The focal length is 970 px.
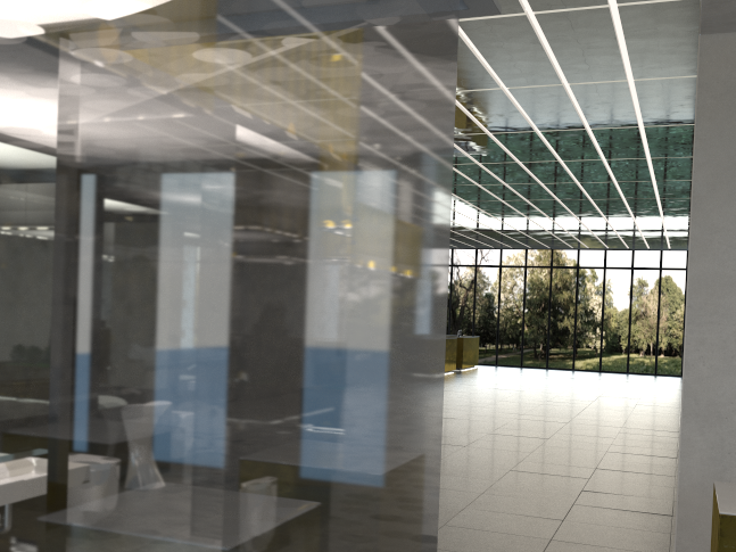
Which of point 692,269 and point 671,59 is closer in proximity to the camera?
point 692,269

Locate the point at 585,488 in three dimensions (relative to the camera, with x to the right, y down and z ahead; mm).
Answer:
(3142, 3150, 14848)

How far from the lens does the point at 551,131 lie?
18.7 meters

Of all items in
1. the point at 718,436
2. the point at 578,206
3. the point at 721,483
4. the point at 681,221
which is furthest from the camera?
the point at 681,221

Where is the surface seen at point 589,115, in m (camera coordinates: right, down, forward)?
(3.64, -2.64, 17.25)

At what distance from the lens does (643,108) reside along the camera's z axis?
657 inches

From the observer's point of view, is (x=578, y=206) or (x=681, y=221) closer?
(x=578, y=206)

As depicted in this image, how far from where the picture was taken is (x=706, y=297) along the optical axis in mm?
10376

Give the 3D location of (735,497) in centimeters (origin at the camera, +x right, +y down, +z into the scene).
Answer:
(279, 173, 798)

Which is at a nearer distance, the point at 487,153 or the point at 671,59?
the point at 671,59

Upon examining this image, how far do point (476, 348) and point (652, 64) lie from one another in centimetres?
3455

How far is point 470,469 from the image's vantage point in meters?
16.0

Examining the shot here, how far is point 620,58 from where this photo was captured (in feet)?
44.5

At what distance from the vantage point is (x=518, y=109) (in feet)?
55.2

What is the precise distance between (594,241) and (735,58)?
34.7 m

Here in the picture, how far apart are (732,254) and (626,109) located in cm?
692

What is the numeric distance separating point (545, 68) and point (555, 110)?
289 centimetres

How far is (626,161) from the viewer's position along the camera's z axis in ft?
72.4

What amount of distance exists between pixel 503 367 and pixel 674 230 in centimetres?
1396

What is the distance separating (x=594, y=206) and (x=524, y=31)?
19.2 metres

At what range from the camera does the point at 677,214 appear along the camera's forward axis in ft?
107

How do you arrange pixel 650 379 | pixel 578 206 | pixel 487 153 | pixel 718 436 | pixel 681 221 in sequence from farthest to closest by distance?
pixel 650 379, pixel 681 221, pixel 578 206, pixel 487 153, pixel 718 436

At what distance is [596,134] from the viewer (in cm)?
1903
